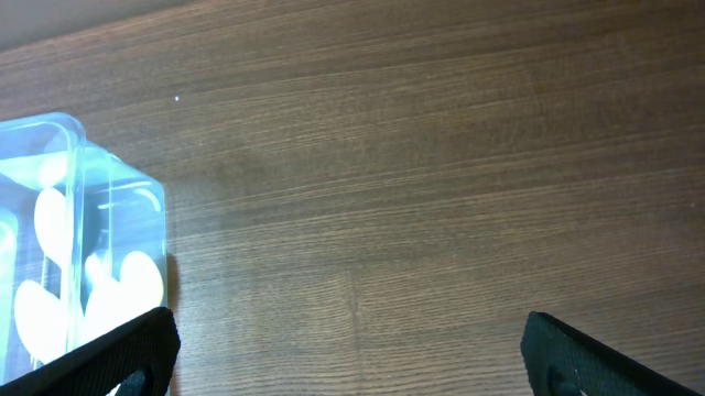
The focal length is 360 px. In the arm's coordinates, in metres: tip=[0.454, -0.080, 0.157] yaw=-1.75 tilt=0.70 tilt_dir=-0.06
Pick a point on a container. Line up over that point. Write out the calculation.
Container: at (82, 204)
Where the gripper would land: (371, 306)
Error right in the image ≈ -0.239 m
Error up in the image ≈ 0.078 m
Image right, in the arm's axes = (cos(yaw), sin(yaw)) = (cos(-1.75), sin(-1.75)) = (-0.178, -0.984)
Image up, in the arm's axes = (-sin(yaw), cos(yaw)) = (0.984, -0.178)
Move = error right · image right + error up · image up = -0.239 · (-0.178, -0.984) + 0.078 · (0.984, -0.178) = (0.119, 0.221) m
Target = tip + move = (0.454, -0.080) + (0.119, 0.221) = (0.573, 0.141) m
Length of the move = √(0.119² + 0.221²) = 0.251 m
Lined up already (within 0.02 m)? 0.251 ≥ 0.02, so no
